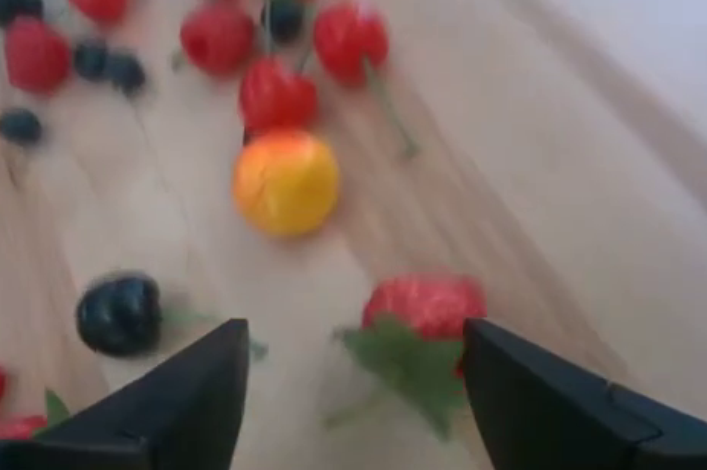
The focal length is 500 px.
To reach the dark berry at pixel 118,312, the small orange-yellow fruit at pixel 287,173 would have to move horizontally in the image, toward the left.
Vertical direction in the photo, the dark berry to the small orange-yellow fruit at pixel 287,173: up.
